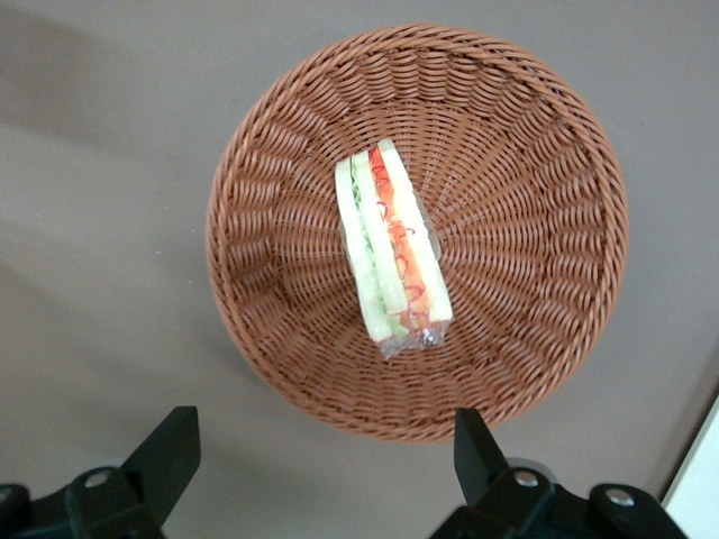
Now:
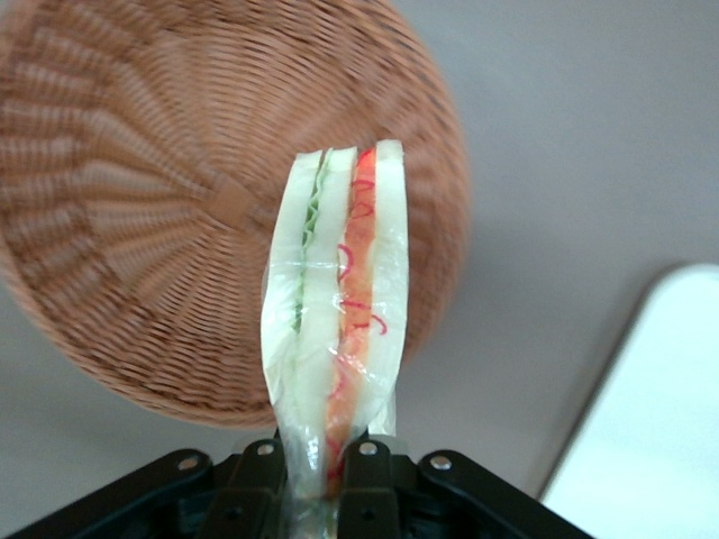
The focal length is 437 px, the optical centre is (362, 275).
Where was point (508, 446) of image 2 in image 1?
[619, 475]
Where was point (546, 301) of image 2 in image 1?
[660, 341]
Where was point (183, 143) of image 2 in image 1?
hidden
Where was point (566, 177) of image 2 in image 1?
[682, 238]
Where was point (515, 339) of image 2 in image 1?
[631, 374]
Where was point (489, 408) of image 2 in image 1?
[604, 437]
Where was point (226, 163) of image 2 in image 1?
hidden
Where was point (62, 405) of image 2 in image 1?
[207, 423]
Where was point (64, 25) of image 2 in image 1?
[311, 97]
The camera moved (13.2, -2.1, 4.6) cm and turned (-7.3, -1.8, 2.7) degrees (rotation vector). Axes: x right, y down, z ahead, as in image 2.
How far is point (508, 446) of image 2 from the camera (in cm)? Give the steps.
Same point in image 1: (619, 475)
Lens distortion: small
With the camera's turn undone = (619, 475) rotated by (7.3, 1.8, -2.7) degrees = (633, 402)
Shift in x = 633 - 508 = 125 px
Pixels from centre = 633 - 362 = 271 px
Depth = (focal length × move right - pixels from centre × move ahead) / shift = (437 × 13.2 - 271 × 4.6) / 125 = (5768.4 - 1246.6) / 125 = 4521.8 / 125 = 36.2 cm
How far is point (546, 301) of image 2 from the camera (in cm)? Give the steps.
Same point in image 1: (660, 341)
Lens distortion: small
With the camera's turn undone = (660, 341) rotated by (7.3, 1.8, -2.7) degrees = (679, 271)
Shift in x = 679 - 546 = 133 px
Pixels from centre = 679 - 362 = 317 px
Depth = (focal length × move right - pixels from centre × move ahead) / shift = (437 × 13.2 - 317 × 4.6) / 133 = (5768.4 - 1458.2) / 133 = 4310.2 / 133 = 32.4 cm
